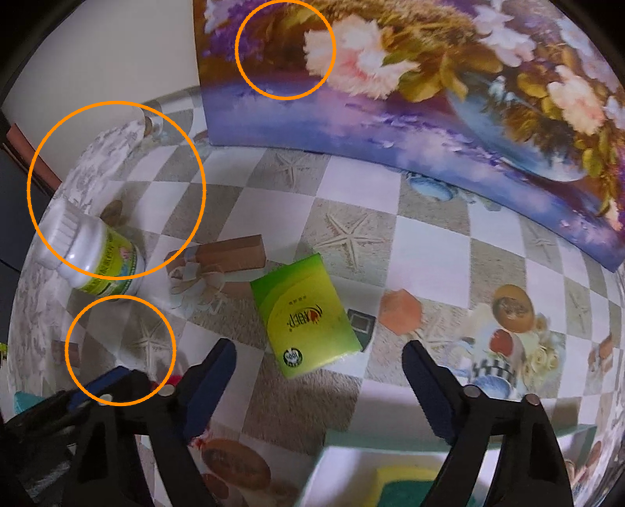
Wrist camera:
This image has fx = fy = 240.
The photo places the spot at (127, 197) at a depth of 21.5 cm.
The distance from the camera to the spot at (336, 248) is 17.2 cm.
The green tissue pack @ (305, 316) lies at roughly 13.3 cm from the camera.
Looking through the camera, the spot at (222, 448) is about 12.7 cm away.
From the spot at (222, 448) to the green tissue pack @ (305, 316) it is 11.7 cm.
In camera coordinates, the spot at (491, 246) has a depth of 16.5 cm.
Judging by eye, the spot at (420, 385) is 8.3 cm from the camera.
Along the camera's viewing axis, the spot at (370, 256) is 16.8 cm out.
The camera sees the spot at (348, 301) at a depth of 15.8 cm.
